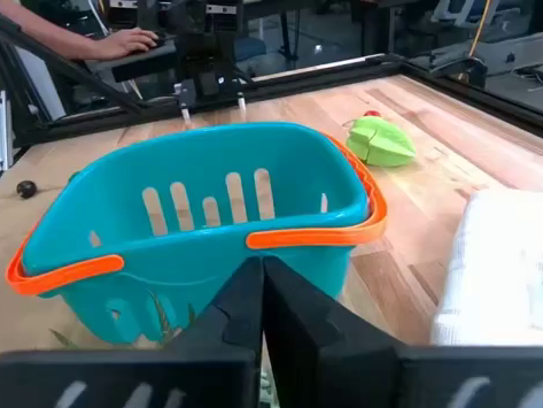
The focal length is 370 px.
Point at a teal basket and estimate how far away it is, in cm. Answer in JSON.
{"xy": [160, 256], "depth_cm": 19.9}
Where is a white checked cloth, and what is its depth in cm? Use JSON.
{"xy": [506, 306], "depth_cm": 21.8}
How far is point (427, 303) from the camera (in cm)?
25.7
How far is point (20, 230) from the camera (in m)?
0.440
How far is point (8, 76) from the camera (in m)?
0.671
